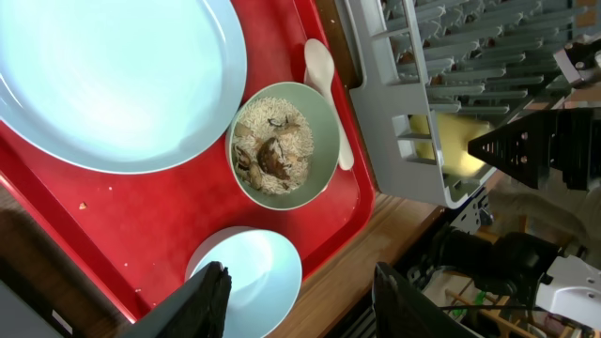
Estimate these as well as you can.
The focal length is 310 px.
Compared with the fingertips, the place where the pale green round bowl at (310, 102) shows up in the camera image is higher.
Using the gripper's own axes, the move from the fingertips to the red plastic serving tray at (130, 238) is 15 cm to the left, 10 cm down and 14 cm forward.
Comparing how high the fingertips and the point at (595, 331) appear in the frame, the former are higher.
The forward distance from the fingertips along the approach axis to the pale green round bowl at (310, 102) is 24 cm.
